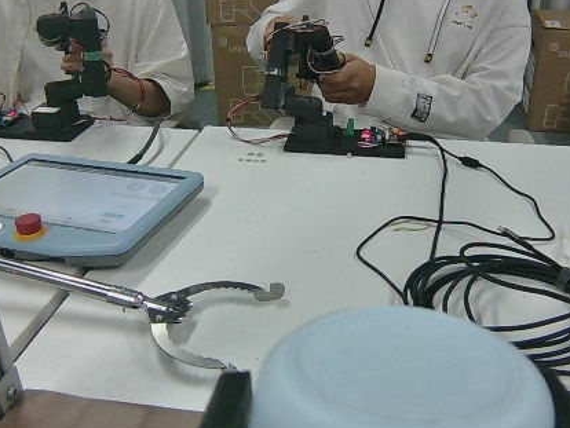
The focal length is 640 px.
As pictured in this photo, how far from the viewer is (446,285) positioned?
28.34 inches

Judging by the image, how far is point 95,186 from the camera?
0.893 meters

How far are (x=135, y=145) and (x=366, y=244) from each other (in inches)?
18.51

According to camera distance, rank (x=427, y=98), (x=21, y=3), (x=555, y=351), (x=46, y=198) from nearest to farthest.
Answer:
(x=555, y=351) → (x=46, y=198) → (x=427, y=98) → (x=21, y=3)

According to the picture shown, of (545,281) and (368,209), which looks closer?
(545,281)

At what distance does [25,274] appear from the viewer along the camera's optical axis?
28.02 inches

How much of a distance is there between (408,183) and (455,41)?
1.637 ft

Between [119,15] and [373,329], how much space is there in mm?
1434

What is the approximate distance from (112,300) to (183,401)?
0.147 m

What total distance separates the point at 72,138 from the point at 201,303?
1.727 ft

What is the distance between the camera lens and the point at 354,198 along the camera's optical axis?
90.4 centimetres

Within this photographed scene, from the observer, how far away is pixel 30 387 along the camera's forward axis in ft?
2.044

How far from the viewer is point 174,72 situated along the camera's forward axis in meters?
1.460

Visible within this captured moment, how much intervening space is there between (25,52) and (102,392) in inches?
42.05

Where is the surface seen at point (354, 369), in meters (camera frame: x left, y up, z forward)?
(-0.014, -0.030, 0.126)

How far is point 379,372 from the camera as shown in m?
0.125

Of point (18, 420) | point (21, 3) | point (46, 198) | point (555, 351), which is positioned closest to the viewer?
point (18, 420)

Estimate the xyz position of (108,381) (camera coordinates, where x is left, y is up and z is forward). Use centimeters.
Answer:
(16.3, -15.5, 62.2)

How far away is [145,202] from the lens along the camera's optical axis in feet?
2.763

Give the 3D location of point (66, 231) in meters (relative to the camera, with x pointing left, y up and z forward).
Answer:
(0.258, -0.020, 0.789)

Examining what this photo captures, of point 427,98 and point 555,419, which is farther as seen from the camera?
point 427,98

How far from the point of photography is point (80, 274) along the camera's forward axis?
30.24 inches
